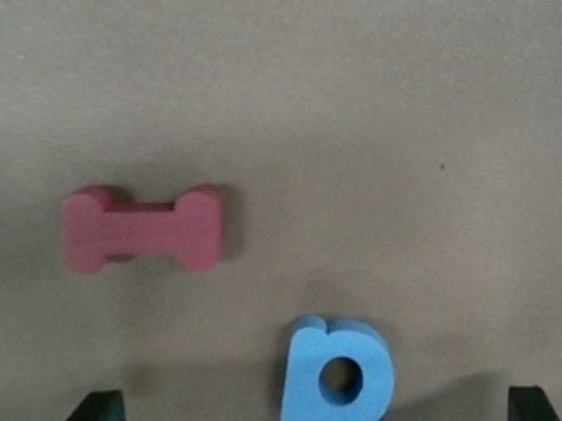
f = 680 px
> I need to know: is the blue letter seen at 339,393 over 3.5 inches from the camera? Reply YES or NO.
YES.
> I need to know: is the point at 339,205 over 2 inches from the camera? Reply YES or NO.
YES.
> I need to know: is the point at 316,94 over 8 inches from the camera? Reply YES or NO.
NO.
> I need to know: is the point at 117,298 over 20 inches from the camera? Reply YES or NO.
NO.
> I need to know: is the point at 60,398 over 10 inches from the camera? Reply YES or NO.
NO.
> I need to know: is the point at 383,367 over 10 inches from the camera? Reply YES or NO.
NO.
